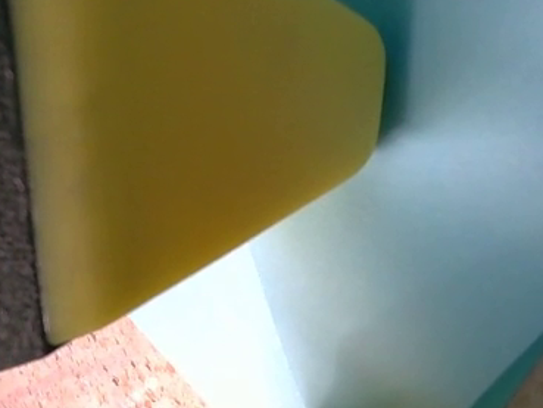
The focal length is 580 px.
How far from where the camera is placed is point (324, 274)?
0.266ft

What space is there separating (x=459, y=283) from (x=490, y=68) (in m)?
0.024

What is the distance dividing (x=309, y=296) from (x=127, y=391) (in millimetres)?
76

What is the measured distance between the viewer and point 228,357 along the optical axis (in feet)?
0.340

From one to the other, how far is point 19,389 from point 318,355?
0.526 feet

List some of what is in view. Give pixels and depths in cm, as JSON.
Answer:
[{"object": "paper", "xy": [529, 146], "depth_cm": 5.6}]

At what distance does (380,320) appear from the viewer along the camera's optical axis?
75 mm

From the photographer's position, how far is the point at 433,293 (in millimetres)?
68

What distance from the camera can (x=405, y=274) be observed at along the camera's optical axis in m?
0.071

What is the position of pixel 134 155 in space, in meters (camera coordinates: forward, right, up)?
(0.043, -0.010, 0.003)

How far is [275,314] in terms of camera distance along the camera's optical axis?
0.091 meters

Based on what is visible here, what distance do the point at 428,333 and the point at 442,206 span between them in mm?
17

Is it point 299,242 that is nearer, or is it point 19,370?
point 299,242

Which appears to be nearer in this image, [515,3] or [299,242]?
[515,3]

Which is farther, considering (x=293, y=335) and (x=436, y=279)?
(x=293, y=335)

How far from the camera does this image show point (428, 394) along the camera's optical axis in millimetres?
72

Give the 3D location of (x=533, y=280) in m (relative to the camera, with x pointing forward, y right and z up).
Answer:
(0.059, 0.028, -0.008)

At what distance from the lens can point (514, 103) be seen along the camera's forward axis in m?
0.056
